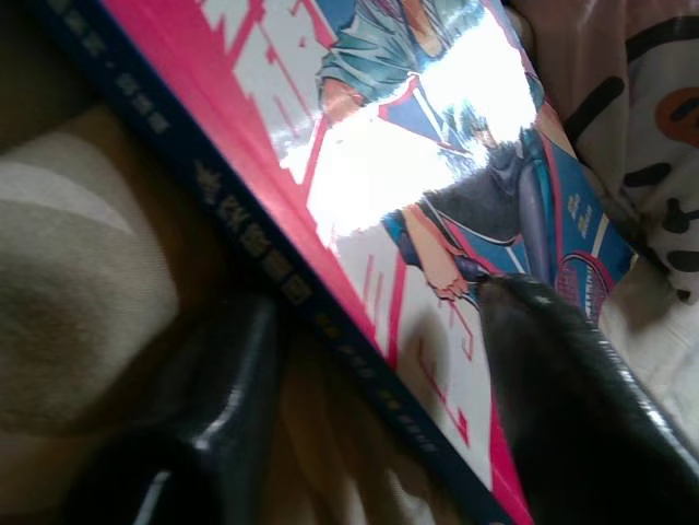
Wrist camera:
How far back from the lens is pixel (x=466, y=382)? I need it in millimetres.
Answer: I'd say 105 mm.
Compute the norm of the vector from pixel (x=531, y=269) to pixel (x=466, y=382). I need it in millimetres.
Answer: roughly 61 mm
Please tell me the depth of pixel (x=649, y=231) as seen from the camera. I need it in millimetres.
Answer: That's 255 mm.
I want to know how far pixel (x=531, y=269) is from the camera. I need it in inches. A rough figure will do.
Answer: 6 in.
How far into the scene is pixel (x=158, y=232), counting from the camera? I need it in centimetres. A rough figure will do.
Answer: Its depth is about 7 cm.
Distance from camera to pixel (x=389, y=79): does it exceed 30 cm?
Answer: no
